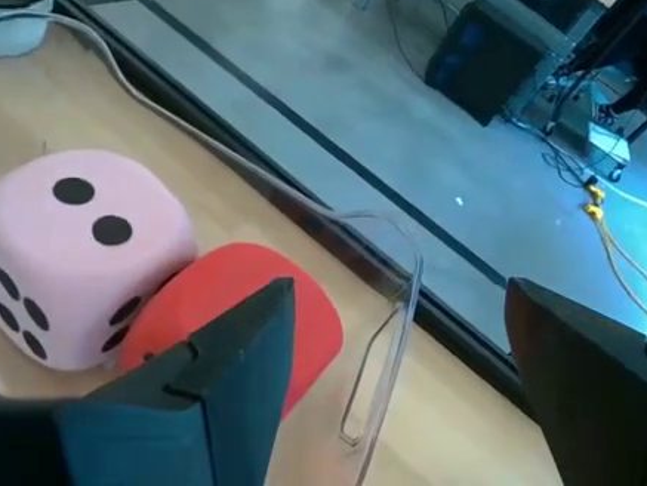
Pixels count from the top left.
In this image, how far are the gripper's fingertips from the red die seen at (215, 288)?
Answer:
136mm
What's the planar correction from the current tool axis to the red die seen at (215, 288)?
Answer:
left 78mm, down 52mm
